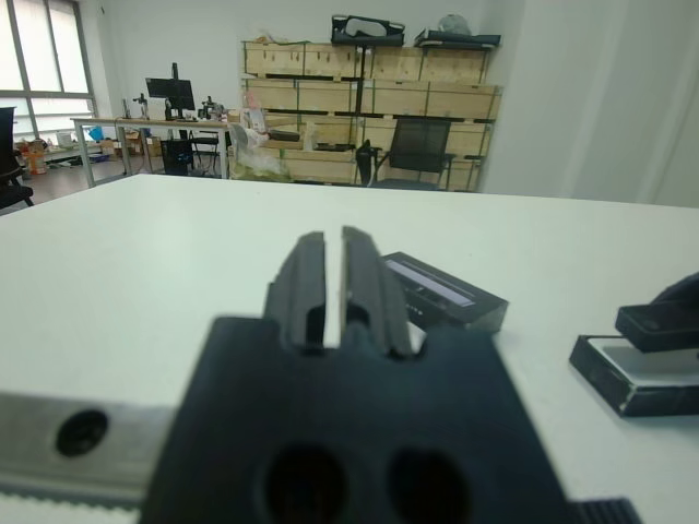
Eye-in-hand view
**Question:** Would you say pixel column 118, row 94 sits under 500 centimetres away from the camera? Yes or no?
**Answer:** Yes

**Question:** Tell me the distance between the camera and pixel column 47, row 353.
**Answer:** 19 centimetres

**Question:** closest to cam between pixel column 489, row 323 and pixel column 631, row 28?
**Answer:** Pixel column 489, row 323

**Question:** Find the distance between pixel column 597, row 144 and pixel column 489, row 323.
**Answer:** 291 centimetres

**Question:** distance from camera to pixel column 569, row 144?
**Answer:** 235 centimetres

**Question:** How far does the camera sit from pixel column 328, row 120?
**Answer:** 285 centimetres

**Question:** How far back from the lens is pixel column 597, row 144?
**Answer:** 230 centimetres

**Question:** Can you estimate how far pixel column 631, row 28 is from pixel column 47, row 353?
**Answer:** 326 centimetres

